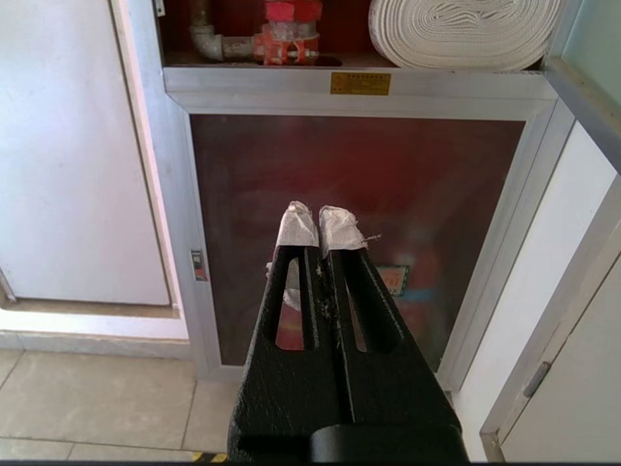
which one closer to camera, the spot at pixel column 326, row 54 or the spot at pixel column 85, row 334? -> spot at pixel column 326, row 54
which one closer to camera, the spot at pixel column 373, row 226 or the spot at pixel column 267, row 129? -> spot at pixel column 267, row 129
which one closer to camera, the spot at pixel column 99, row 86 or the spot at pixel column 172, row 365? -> spot at pixel column 99, row 86
